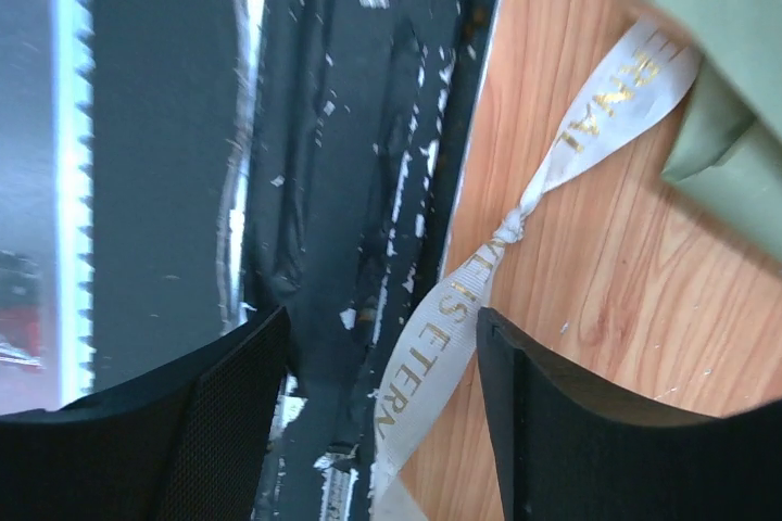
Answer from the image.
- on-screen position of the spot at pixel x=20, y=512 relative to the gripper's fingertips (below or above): Below
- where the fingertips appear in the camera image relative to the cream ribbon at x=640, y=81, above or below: Below
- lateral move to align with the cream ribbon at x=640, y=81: Right 3.1 in
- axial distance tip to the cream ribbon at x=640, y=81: 2.0 in
